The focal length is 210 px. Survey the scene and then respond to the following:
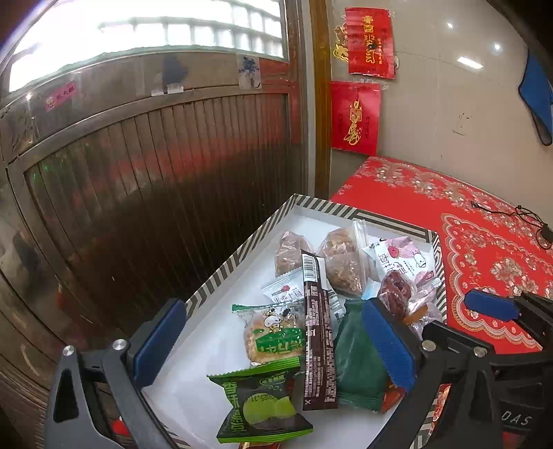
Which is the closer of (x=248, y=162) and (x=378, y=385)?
(x=378, y=385)

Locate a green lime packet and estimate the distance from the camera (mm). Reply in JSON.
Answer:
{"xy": [259, 404], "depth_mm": 96}

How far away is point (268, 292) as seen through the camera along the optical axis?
0.649ft

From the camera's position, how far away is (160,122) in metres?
0.253

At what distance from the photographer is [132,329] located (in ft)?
0.974

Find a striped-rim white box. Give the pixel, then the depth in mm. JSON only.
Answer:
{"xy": [237, 260], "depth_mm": 227}

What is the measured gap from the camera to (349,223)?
0.964ft

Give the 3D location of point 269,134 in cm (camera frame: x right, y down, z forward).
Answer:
(-0.8, -26.4, 49.6)

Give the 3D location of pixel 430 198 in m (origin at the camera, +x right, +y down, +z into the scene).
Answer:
(0.360, -0.091, 0.381)

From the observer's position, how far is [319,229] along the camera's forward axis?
300 millimetres

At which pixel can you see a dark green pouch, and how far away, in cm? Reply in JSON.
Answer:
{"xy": [359, 359], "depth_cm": 12.7}

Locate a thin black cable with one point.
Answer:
(518, 214)

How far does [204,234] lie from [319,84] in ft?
1.902

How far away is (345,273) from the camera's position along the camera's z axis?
20.3 cm

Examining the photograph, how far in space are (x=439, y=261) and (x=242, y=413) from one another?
25.1cm

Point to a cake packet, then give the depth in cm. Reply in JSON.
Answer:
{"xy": [273, 335], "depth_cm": 15.0}

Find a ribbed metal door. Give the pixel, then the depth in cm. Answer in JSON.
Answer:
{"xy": [156, 173], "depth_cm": 28.2}

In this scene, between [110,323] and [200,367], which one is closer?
[200,367]

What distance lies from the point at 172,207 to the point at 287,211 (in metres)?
0.192

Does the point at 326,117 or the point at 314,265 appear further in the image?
the point at 326,117

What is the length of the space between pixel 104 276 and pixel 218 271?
20.6cm

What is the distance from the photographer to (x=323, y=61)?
50.2cm

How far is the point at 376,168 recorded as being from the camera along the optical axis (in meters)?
0.517
